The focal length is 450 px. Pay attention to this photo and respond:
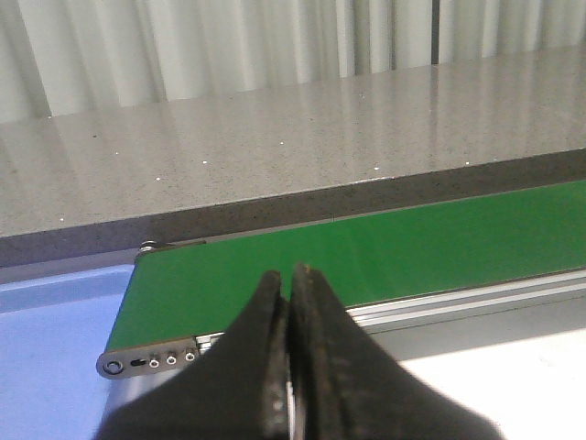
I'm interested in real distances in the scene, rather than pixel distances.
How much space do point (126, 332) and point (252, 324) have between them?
0.340 metres

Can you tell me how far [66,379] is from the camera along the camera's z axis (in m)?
0.440

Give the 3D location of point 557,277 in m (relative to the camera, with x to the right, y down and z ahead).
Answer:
(0.228, 0.067, 0.392)

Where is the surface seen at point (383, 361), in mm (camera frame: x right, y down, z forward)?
(15, 27, 75)

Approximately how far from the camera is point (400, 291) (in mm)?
393

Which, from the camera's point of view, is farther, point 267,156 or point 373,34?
point 373,34

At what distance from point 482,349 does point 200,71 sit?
3.000 feet

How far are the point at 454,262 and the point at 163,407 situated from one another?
1.303ft

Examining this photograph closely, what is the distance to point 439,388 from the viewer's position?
15.14 inches

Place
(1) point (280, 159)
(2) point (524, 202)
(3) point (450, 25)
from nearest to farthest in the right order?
1. (2) point (524, 202)
2. (1) point (280, 159)
3. (3) point (450, 25)

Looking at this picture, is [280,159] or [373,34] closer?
[280,159]

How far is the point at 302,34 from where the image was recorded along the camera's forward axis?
3.548ft

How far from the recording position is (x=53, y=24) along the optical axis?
1001mm

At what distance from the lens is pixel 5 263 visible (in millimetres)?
544

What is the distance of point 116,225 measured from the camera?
1.766 ft

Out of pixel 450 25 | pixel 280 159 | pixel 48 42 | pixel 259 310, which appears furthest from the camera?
pixel 450 25

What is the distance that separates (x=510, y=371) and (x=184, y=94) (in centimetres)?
96.1

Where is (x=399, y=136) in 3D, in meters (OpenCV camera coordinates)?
(0.161, -0.097, 0.686)

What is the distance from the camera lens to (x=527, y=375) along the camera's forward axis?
1.261ft

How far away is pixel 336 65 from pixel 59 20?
2.124 ft

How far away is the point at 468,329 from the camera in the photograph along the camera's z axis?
0.439 m

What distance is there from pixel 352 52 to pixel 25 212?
827 millimetres

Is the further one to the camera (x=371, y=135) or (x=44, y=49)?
(x=44, y=49)
